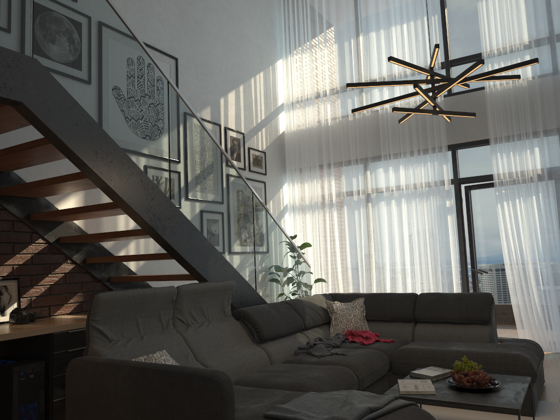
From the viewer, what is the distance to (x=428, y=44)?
6188mm

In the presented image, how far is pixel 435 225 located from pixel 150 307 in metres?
4.03

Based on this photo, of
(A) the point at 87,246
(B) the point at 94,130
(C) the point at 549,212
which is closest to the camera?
(B) the point at 94,130

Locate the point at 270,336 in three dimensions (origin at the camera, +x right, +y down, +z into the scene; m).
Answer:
(-0.07, 0.96, 3.68)

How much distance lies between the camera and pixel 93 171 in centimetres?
290

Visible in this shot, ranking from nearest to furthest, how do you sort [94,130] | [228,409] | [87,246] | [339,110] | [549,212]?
[228,409] < [94,130] < [87,246] < [549,212] < [339,110]

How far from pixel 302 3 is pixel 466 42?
2.50 m

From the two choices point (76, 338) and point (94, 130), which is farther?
point (76, 338)

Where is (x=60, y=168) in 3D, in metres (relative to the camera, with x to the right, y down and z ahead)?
(-1.83, -0.35, 4.06)

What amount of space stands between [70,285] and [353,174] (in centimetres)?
389

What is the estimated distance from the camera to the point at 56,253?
397 centimetres

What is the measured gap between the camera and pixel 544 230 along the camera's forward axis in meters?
5.44

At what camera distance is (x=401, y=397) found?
8.87 ft

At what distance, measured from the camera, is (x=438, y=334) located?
4.20 m

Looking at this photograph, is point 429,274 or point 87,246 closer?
point 87,246

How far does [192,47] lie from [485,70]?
11.4ft

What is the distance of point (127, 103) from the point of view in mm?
3231

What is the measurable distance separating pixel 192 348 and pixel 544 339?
385 cm

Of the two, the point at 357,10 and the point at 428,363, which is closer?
the point at 428,363

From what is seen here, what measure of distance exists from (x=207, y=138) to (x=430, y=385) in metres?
2.43

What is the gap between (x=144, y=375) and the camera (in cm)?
227

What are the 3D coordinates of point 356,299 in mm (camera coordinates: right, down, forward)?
(735, 867, 4673)

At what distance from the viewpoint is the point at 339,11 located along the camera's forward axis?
6927 mm
